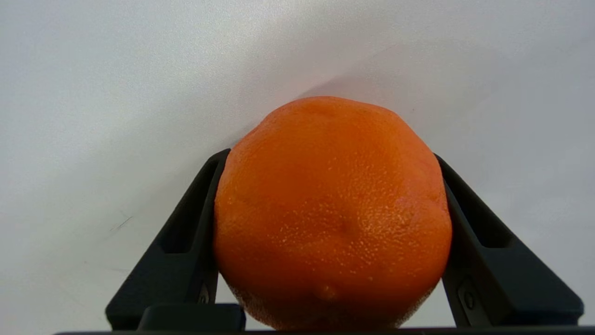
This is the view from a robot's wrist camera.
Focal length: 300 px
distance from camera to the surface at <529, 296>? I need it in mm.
63
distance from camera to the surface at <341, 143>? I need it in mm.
76
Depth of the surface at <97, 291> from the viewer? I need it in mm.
181
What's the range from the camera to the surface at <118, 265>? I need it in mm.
171
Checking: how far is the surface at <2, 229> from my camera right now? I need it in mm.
164
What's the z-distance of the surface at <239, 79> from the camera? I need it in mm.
125
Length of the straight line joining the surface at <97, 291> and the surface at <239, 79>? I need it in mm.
158
